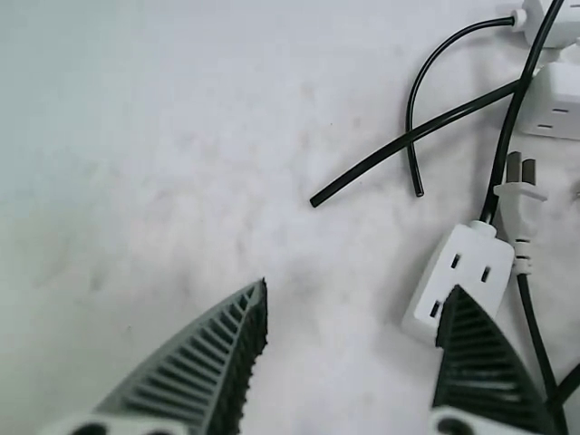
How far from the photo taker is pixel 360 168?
0.16m

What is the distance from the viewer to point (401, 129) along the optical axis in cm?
18.1

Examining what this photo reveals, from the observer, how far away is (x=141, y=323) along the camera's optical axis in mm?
164

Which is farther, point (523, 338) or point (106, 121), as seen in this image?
point (106, 121)

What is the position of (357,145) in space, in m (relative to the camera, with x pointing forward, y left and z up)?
(0.180, -0.033, 0.029)

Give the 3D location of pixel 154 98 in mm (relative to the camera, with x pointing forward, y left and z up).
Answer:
(196, 60, 54)

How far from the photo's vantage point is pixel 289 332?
15.8 cm

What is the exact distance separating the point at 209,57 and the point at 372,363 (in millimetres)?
155

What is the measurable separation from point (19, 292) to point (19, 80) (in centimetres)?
10.7

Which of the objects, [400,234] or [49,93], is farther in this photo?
[49,93]

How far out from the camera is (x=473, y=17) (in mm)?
192

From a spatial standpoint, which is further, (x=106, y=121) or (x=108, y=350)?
(x=106, y=121)

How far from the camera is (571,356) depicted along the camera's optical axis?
0.15 metres

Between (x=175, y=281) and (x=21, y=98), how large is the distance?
0.406 ft

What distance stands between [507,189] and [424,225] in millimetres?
33

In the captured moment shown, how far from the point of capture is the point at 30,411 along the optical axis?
0.16 m

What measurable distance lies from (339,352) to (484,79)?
134 mm

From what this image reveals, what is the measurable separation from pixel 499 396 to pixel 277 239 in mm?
101

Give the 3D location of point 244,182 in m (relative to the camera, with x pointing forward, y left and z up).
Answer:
(0.179, 0.016, 0.013)

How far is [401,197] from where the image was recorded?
17.1cm

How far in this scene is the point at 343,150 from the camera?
7.06 inches
